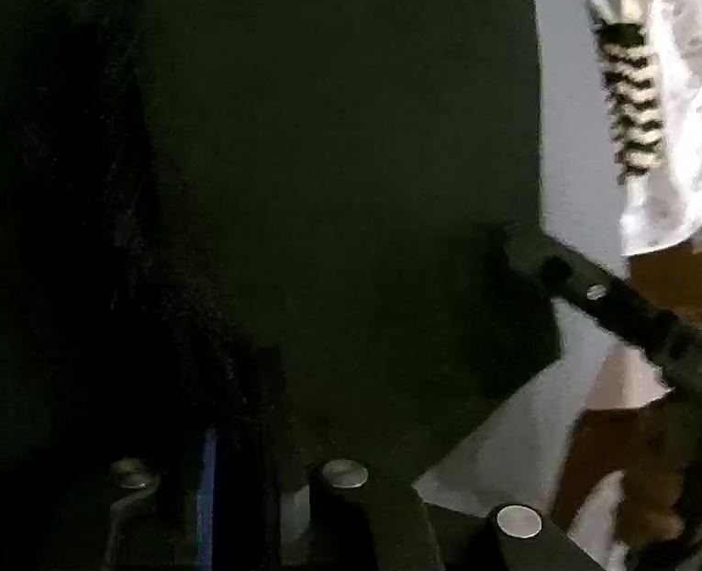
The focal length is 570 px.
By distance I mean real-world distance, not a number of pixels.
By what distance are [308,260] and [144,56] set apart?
0.232 feet

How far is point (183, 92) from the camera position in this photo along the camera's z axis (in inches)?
4.69

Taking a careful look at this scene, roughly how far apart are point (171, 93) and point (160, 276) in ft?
0.14

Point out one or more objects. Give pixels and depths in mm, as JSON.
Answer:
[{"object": "pants", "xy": [318, 107], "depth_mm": 159}, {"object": "striped black-and-white knit", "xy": [632, 107], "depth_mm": 835}]

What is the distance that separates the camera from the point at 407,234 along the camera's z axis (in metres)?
0.20

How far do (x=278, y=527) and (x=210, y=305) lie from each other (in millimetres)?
59

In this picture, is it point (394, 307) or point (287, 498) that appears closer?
point (287, 498)

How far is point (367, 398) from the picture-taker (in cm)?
18.0

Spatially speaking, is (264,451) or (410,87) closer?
(264,451)

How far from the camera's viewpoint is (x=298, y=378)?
0.508ft

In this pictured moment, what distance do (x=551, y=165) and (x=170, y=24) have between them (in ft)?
1.16

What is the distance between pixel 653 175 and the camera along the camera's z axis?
3.464ft

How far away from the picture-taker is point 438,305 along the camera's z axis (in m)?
0.21

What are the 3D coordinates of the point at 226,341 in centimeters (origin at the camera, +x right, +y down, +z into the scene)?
(-2.9, 1.3, 13.0)

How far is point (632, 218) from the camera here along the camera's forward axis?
1.11 m

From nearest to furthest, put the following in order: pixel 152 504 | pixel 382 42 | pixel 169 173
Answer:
pixel 152 504 < pixel 169 173 < pixel 382 42

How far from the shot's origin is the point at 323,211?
16.1cm

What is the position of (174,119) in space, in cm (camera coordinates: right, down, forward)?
(-3.8, -3.7, 11.7)
